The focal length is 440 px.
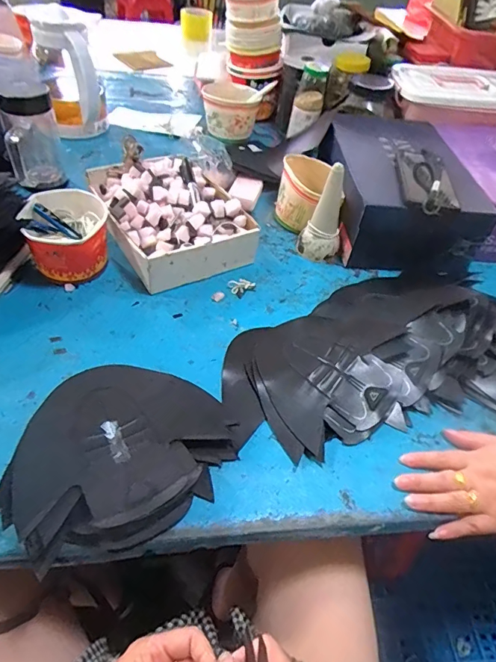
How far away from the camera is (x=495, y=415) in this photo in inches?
20.89

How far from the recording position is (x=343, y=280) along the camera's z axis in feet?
2.23

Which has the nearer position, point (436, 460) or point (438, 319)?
point (436, 460)

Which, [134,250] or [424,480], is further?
[134,250]

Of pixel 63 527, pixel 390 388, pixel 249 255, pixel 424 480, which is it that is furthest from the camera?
pixel 249 255

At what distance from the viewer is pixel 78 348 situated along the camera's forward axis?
543 millimetres

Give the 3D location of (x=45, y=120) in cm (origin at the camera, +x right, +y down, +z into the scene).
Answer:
(-33.9, -35.3, 73.3)

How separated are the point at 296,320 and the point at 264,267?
5.43 inches

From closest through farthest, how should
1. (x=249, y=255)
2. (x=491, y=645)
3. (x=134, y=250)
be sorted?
1. (x=134, y=250)
2. (x=249, y=255)
3. (x=491, y=645)

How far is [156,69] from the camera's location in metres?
1.26

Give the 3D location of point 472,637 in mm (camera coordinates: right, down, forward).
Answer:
(380, 519, 740)

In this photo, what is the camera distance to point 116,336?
55.6cm

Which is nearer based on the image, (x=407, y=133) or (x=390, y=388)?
(x=390, y=388)

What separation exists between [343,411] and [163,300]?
0.29 m

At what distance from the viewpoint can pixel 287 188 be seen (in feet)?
2.40

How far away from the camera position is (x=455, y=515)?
1.446 ft

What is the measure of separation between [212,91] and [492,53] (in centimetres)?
62.7

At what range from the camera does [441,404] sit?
527 mm

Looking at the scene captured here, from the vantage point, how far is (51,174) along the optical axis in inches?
31.94

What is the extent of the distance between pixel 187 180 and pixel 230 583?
0.67 m

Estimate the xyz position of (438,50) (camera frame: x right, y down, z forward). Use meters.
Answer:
(0.463, -0.683, 1.065)

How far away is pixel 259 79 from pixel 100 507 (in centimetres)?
97.2

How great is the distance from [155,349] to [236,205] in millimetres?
270
